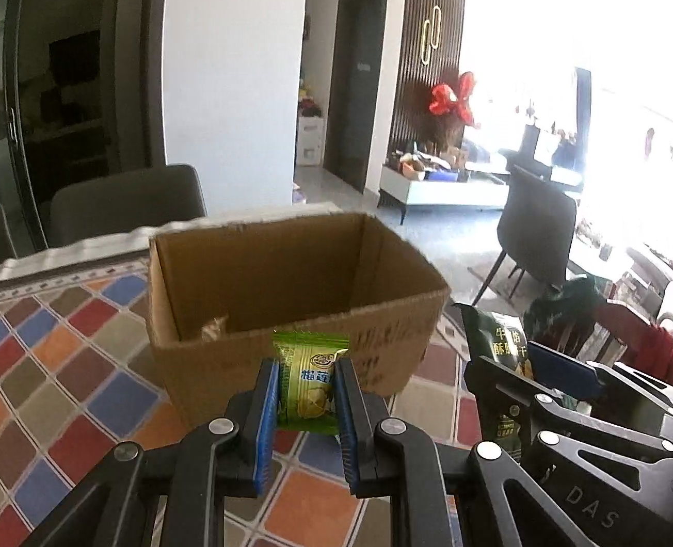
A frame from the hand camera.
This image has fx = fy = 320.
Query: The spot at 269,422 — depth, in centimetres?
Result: 7.9 centimetres
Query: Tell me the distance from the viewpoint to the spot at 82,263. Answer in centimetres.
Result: 44.7 centimetres
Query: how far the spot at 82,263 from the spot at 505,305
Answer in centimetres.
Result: 202.5 centimetres
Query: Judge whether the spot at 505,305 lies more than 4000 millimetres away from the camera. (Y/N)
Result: N
